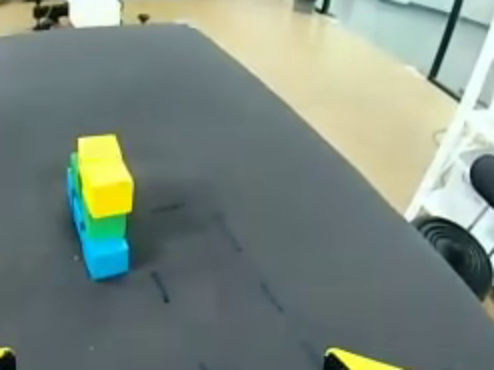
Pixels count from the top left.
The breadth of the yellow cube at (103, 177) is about 4 centimeters.
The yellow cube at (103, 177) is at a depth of 29 centimeters.
